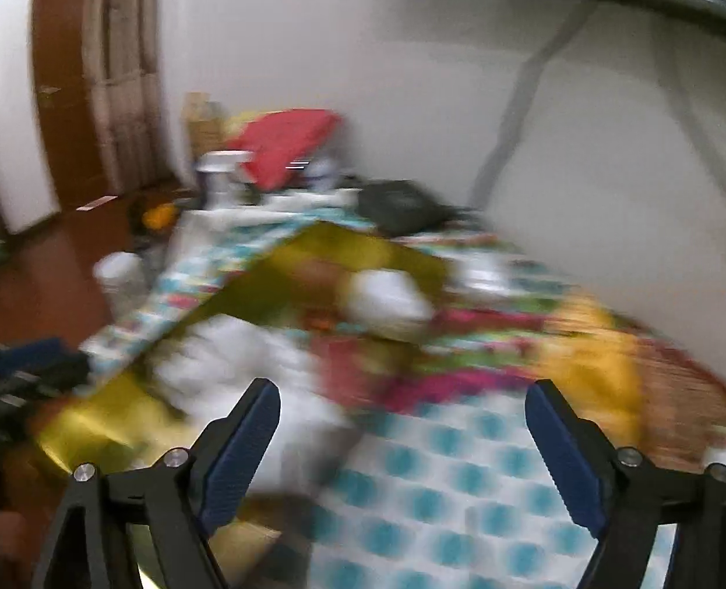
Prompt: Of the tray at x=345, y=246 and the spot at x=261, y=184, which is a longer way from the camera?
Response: the spot at x=261, y=184

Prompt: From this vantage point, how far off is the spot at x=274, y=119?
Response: approx. 61.8 centimetres

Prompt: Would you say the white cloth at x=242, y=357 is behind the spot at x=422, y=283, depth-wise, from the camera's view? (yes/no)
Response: no

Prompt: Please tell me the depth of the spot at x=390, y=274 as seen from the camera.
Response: approx. 31.5 centimetres

